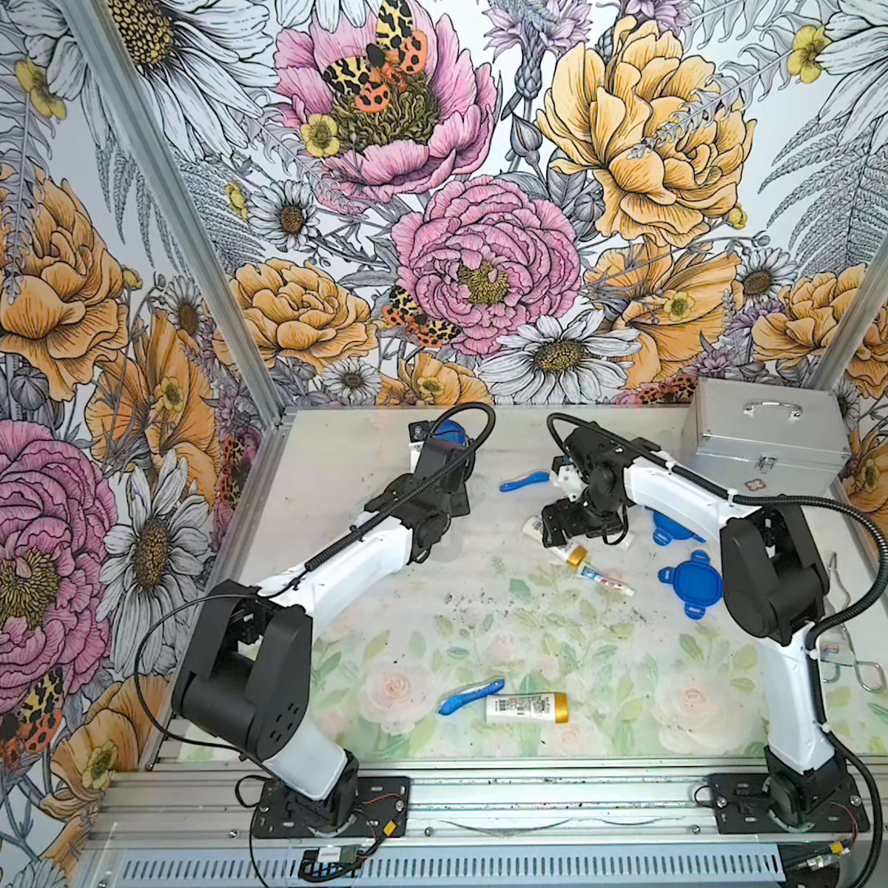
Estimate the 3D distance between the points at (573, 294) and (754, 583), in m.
0.676
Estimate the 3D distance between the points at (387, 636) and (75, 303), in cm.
62.8
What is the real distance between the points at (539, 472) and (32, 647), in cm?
78.7
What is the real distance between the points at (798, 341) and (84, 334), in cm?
121.2
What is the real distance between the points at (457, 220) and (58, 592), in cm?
77.5
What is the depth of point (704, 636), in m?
0.912
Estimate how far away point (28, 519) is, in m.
0.648
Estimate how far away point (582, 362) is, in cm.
118.6
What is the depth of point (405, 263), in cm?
101.0
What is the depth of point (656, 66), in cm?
78.9
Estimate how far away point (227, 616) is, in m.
0.460
